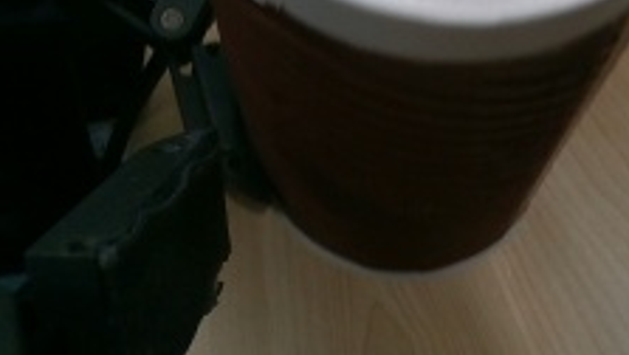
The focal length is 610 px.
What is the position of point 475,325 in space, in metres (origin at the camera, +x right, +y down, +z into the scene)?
(0.063, 0.058, 0.236)

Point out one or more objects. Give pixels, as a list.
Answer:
- cup (404, 173)

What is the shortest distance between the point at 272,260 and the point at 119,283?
0.747 ft

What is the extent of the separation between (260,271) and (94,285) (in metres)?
0.228

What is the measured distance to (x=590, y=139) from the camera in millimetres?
276

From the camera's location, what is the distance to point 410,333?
24.4cm

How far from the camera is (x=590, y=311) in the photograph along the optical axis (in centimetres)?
22.2

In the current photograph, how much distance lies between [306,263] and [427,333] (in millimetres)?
70

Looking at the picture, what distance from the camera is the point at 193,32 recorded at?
15.2 centimetres

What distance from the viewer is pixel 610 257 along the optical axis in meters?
0.234

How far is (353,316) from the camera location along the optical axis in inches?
10.21

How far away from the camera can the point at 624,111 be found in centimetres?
28.1

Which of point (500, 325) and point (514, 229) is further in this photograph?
point (514, 229)

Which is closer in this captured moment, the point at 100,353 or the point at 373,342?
the point at 100,353

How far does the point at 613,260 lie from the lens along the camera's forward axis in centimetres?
23.2

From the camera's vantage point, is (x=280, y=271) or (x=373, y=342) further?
(x=280, y=271)

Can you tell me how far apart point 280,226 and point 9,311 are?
241mm

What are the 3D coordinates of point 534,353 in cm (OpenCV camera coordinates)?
(8.1, 6.5, 22.1)
